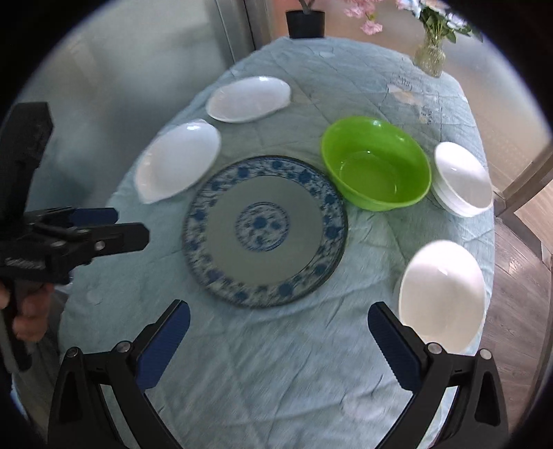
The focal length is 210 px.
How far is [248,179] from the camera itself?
25.6cm

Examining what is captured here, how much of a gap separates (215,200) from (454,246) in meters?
0.29

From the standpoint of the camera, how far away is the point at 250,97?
1.058 feet

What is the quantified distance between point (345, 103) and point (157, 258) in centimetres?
37.0

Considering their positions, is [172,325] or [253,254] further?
[253,254]

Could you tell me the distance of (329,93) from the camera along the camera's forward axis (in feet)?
1.01

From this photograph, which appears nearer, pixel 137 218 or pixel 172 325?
pixel 172 325

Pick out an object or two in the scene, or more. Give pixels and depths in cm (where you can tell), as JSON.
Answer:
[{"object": "glass flower vase", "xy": [430, 55]}, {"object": "black plant pot", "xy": [304, 22]}, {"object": "green bowl", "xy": [376, 162], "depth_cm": 24.1}, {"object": "single white bowl", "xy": [441, 290], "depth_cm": 18.3}, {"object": "table", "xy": [276, 362], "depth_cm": 18.2}, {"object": "blue-patterned plate", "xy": [264, 229], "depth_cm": 23.1}]

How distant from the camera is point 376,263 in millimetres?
205

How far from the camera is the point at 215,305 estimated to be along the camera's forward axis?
20.7 cm

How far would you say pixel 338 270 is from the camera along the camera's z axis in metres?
0.21

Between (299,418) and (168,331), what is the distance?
0.576 ft

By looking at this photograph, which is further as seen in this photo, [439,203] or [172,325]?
[439,203]

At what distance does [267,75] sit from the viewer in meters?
0.35

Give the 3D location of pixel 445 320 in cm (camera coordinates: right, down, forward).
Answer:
(18.8, 9.2, 17.0)

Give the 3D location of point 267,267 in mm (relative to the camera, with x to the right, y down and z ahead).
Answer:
(-11, 29, 216)

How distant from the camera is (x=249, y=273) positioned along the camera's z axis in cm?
21.6

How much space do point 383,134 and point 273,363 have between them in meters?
0.30
